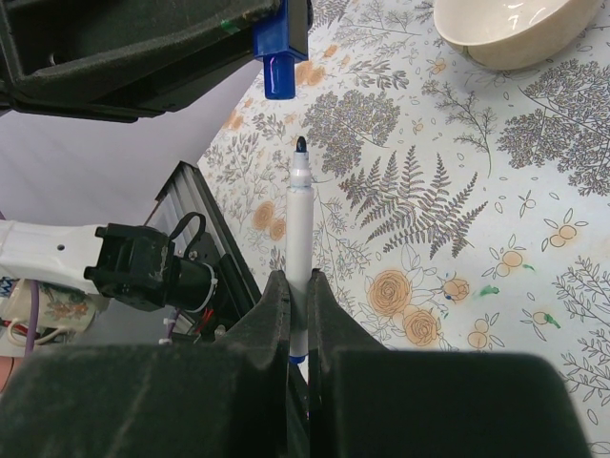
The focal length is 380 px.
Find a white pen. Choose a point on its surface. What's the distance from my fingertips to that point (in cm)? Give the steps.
Where the fingertips would meet: at (301, 281), depth ≈ 14.9 cm
White pen: at (299, 199), depth ≈ 12.0 cm
Ahead = object depth - fingertip depth = 12.0 - 14.9 = -2.9 cm
Right of the fingertips ≈ 0.0 cm
Down from the fingertips ≈ -3.0 cm
Distance = sqrt(ahead^2 + right^2 + down^2) = sqrt((-2.9)^2 + 0.0^2 + (-3.0)^2) = 4.2 cm
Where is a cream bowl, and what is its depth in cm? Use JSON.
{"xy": [481, 23], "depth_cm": 31.0}
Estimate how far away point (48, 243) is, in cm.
37.8
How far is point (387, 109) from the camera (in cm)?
39.1
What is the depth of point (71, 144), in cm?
60.8
